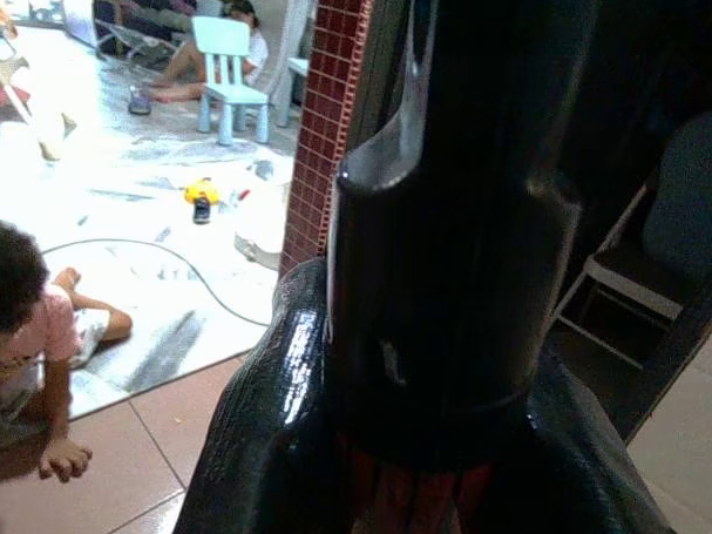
For this image, is the camera closer to the point at x=202, y=282 or not, when compared with the point at x=11, y=519? True or false?
False
i need the depth for the point at x=710, y=394
0.750 m
How far does the point at x=257, y=416 lie from the point of view of this shot?
0.057 m
what is distance of the point at x=296, y=369 to the camera
0.062 m
